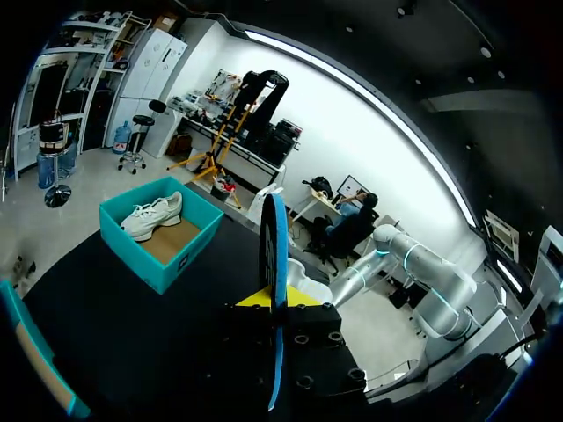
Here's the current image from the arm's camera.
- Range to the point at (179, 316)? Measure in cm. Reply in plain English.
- The point at (179, 316) lies at roughly 40.7 cm from the camera.
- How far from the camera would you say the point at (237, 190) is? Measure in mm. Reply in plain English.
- The distance between the lens and the point at (237, 190) is 3076 mm.
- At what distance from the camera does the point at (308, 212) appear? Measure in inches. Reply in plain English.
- The range from the camera to the point at (308, 212) is 124.5 in.
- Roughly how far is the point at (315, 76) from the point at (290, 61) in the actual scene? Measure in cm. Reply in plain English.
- The distance of the point at (315, 76) from the point at (290, 61) is about 51.9 cm.
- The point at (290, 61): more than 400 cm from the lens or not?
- Nope
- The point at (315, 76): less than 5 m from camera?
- Yep
